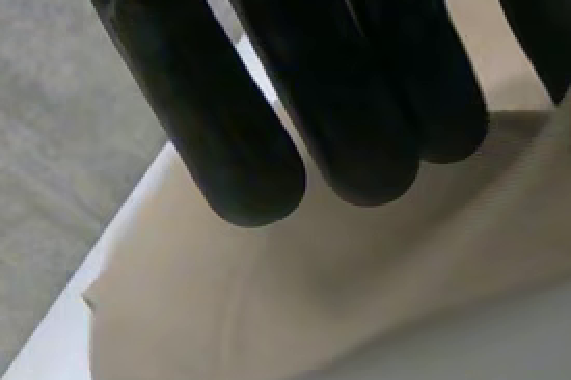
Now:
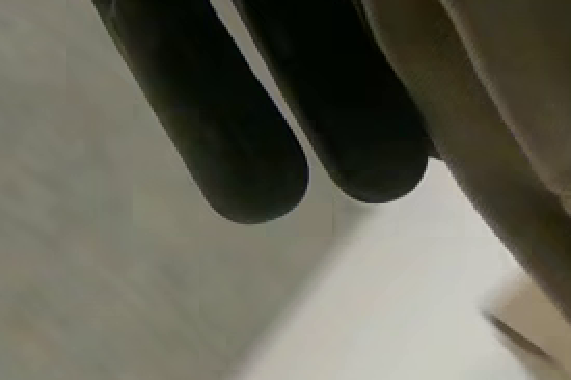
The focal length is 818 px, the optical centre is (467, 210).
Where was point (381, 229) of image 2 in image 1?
[58, 342]
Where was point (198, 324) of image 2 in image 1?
out of view
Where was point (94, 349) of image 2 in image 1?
out of view
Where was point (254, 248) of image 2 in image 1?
out of view
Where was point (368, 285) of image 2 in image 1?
out of view
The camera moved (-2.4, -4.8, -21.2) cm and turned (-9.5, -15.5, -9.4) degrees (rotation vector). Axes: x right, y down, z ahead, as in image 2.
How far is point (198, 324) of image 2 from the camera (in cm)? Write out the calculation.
In image 1: out of view, so can't triangulate
Depth ≈ 67.6 cm
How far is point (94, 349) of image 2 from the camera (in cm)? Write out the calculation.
In image 1: out of view, so can't triangulate
Depth ≈ 64.1 cm
